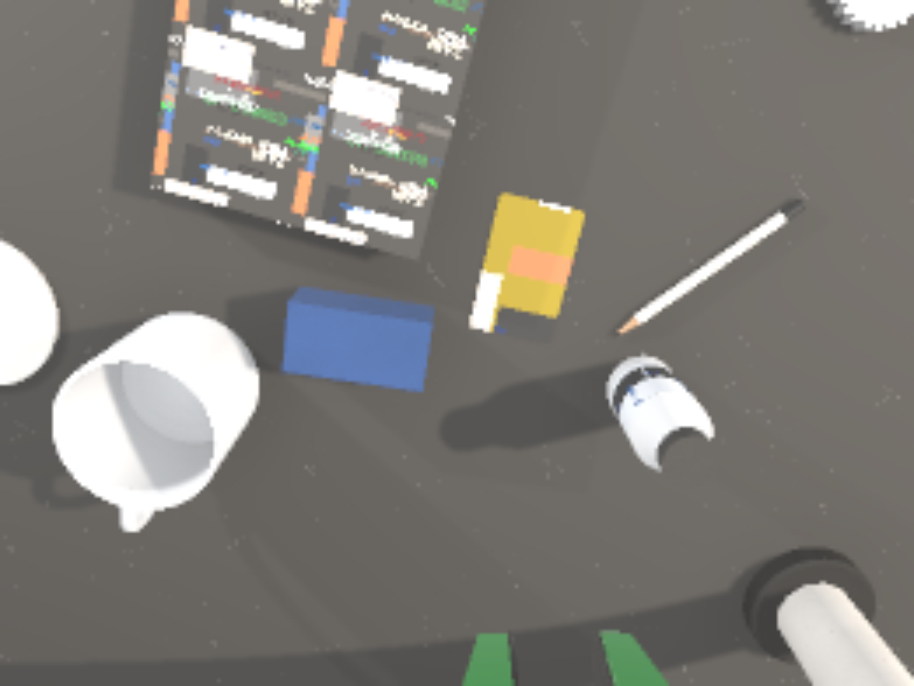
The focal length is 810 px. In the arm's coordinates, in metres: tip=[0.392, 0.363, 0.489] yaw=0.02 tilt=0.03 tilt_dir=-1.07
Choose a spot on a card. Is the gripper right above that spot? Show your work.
Card: pixel (527, 267)
Going straight down, the gripper lands at: (478, 251)
Gap right in the image ~ 0.031 m
Gap up in the image ~ -0.010 m
Image right, in the arm's axes = (cos(yaw), sin(yaw)) = (cos(0.02), sin(0.02)) = (1.000, 0.020)
Image up, in the arm's axes = (-sin(yaw), cos(yaw)) = (-0.020, 1.000)
Move = gap right * image right + gap up * image up = 0.031 * (1.000, 0.020) + (-0.010) * (-0.020, 1.000) = (0.031, -0.009) m
Goal = tip + move = (0.392, 0.363) + (0.031, -0.009) = (0.423, 0.354) m
Length of the move = sqrt(0.031**2 + (-0.009)**2) = 0.032 m
Lined up (within 0.02 m)? 0.032 >= 0.02, so no
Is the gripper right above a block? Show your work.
Block: pixel (358, 337)
Going straight down, the gripper lands at: (478, 251)
Gap right in the image ~ -0.073 m
Gap up in the image ~ -0.042 m
Image right, in the arm's axes = (cos(yaw), sin(yaw)) = (cos(0.02), sin(0.02)) = (1.000, 0.020)
Image up, in the arm's axes = (-sin(yaw), cos(yaw)) = (-0.020, 1.000)
Move = gap right * image right + gap up * image up = -0.073 * (1.000, 0.020) + (-0.042) * (-0.020, 1.000) = (-0.072, -0.043) m
Goal = tip + move = (0.392, 0.363) + (-0.072, -0.043) = (0.320, 0.320) m
Length of the move = sqrt((-0.072)**2 + (-0.043)**2) = 0.084 m
Lined up (within 0.02 m)? 0.084 >= 0.02, so no
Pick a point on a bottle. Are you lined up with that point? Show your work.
Bottle: pixel (663, 421)
Going straight down, the gripper lands at: (478, 251)
Gap right in the image ~ 0.098 m
Gap up in the image ~ -0.077 m
Image right, in the arm's axes = (cos(yaw), sin(yaw)) = (cos(0.02), sin(0.02)) = (1.000, 0.020)
Image up, in the arm's axes = (-sin(yaw), cos(yaw)) = (-0.020, 1.000)
Move = gap right * image right + gap up * image up = 0.098 * (1.000, 0.020) + (-0.077) * (-0.020, 1.000) = (0.100, -0.075) m
Goal = tip + move = (0.392, 0.363) + (0.100, -0.075) = (0.492, 0.288) m
Length of the move = sqrt(0.100**2 + (-0.075)**2) = 0.125 m
Lined up (within 0.02 m)? 0.125 >= 0.02, so no
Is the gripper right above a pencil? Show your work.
Pencil: pixel (716, 264)
Going straight down, the gripper lands at: (478, 251)
Gap right in the image ~ 0.148 m
Gap up in the image ~ -0.008 m
Image right, in the arm's axes = (cos(yaw), sin(yaw)) = (cos(0.02), sin(0.02)) = (1.000, 0.020)
Image up, in the arm's axes = (-sin(yaw), cos(yaw)) = (-0.020, 1.000)
Move = gap right * image right + gap up * image up = 0.148 * (1.000, 0.020) + (-0.008) * (-0.020, 1.000) = (0.148, -0.005) m
Goal = tip + move = (0.392, 0.363) + (0.148, -0.005) = (0.540, 0.358) m
Length of the move = sqrt(0.148**2 + (-0.005)**2) = 0.148 m
Lined up (within 0.02 m)? 0.148 >= 0.02, so no
